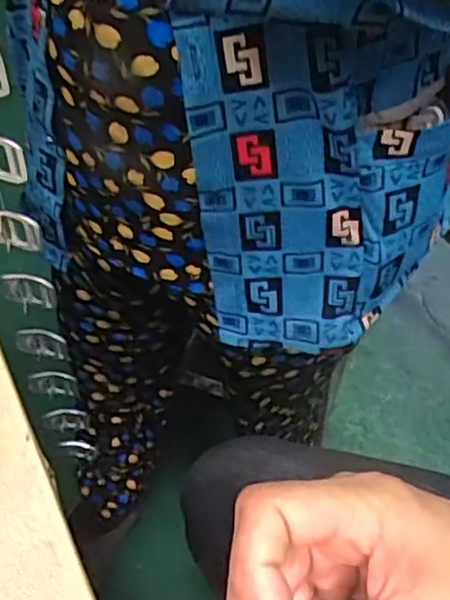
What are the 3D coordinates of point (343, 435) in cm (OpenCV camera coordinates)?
(23.8, 27.1, 135.2)

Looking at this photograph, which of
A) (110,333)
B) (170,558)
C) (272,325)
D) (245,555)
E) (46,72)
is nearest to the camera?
(245,555)

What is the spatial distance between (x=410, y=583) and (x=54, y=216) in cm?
43.9

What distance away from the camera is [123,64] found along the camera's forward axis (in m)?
0.411

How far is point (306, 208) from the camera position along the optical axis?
47.2 cm

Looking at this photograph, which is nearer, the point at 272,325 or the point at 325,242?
the point at 325,242

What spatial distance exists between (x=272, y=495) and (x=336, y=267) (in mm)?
319

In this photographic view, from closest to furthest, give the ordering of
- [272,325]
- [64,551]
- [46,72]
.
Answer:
[64,551], [46,72], [272,325]

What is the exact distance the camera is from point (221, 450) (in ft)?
1.914

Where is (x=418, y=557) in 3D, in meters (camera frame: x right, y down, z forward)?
(0.060, 0.080, 0.207)

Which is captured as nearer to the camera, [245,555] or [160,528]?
[245,555]

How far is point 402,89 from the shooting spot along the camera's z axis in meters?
0.476

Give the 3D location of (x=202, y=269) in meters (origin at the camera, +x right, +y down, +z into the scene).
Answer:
(-0.017, -0.024, 0.533)

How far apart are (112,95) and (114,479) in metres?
0.721

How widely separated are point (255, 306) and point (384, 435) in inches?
35.72

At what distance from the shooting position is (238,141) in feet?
1.426

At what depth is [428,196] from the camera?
0.493 meters

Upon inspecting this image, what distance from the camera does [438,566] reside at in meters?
0.207

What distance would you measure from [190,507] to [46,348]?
0.600 ft

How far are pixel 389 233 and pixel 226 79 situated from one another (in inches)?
6.62

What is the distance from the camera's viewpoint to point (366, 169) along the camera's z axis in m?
0.452

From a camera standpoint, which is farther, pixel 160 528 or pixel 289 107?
pixel 160 528

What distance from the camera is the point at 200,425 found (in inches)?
47.11
